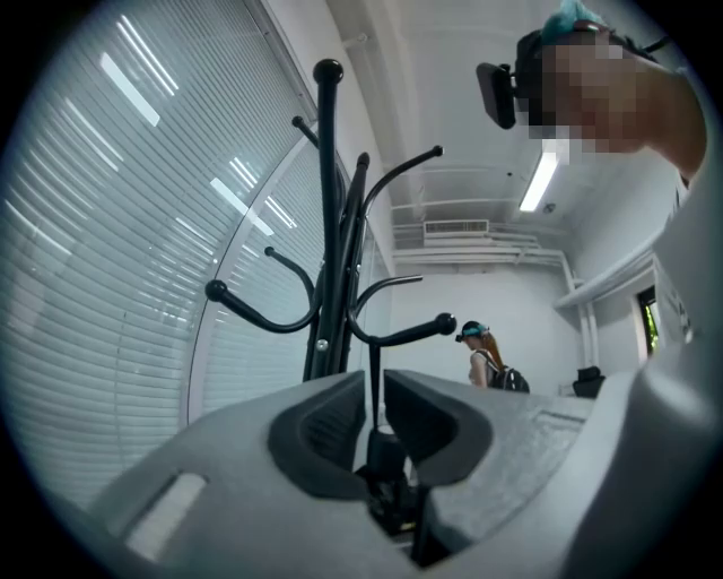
- How far off is the coat rack at pixel [329, 225] from whoever took this picture? If something is missing from the image, reply "absent".
- 16.6 cm
- Please give distance of pixel [314, 228] from pixel [302, 258].
- 18.2 cm
